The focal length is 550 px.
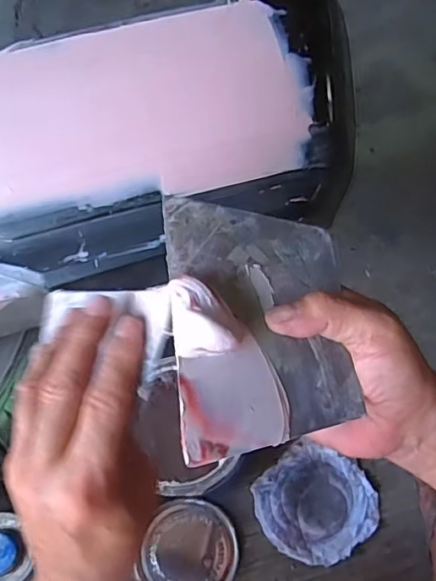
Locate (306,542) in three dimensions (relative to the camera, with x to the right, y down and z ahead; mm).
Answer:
(131, 373, 773)

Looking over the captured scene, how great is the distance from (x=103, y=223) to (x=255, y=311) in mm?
287

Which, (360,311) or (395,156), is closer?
(360,311)

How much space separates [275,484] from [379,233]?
1.612 feet

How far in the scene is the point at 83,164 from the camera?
0.531 m

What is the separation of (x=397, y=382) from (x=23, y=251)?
1.306 ft

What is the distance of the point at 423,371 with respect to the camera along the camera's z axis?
285 mm

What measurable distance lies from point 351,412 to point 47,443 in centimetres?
15.7

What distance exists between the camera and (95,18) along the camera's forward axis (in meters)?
1.290

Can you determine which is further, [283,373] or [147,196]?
[147,196]

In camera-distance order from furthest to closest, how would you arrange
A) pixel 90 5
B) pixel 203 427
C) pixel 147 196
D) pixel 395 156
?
pixel 90 5
pixel 395 156
pixel 147 196
pixel 203 427

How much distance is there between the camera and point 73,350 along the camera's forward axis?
0.959 feet

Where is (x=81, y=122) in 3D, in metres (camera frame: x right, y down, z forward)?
(-0.124, -0.154, 0.530)

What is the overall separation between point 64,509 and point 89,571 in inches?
1.87

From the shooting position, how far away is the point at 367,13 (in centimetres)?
133.8

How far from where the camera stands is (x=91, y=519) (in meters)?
0.275

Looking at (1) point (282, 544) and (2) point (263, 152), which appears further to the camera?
(1) point (282, 544)

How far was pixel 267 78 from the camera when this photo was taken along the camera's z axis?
1.723ft

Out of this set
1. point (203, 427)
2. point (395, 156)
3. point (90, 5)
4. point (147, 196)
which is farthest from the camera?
point (90, 5)

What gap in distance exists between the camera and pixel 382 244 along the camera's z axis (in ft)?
3.232

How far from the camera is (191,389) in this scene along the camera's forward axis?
264 millimetres

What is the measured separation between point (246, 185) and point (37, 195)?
0.197 m

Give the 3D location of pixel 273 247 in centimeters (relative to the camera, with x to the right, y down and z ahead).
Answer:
(3.3, -2.4, 31.2)
